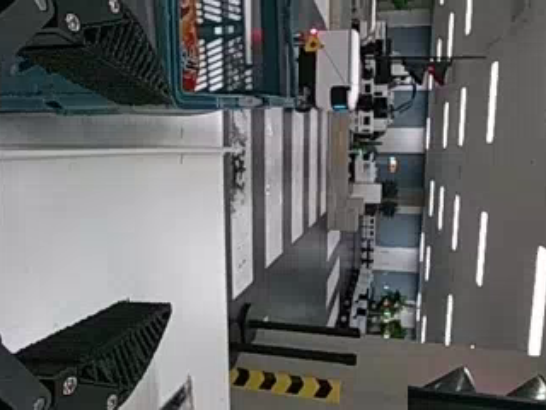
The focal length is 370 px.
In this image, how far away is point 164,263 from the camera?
513mm

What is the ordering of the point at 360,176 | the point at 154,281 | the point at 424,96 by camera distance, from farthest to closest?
the point at 424,96
the point at 360,176
the point at 154,281

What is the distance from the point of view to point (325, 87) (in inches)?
141.71

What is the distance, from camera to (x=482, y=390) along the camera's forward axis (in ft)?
7.559

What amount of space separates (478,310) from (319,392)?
4734 mm

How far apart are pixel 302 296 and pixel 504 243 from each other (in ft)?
9.425

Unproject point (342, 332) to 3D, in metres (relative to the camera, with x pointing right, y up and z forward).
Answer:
(0.523, -0.955, 2.744)

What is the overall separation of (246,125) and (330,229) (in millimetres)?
4452

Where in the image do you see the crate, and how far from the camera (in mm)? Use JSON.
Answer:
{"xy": [96, 98], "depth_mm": 253}

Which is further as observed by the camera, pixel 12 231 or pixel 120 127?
pixel 120 127

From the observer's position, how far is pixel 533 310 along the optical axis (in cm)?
370.6

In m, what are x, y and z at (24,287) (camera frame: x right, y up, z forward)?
(-0.204, -0.068, 0.323)

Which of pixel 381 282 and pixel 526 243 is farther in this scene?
pixel 381 282

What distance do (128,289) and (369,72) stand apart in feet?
29.790

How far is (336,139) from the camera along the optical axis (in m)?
7.097

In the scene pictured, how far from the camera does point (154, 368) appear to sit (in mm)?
500

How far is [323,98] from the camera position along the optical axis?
3.635m

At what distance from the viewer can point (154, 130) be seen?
49.2cm
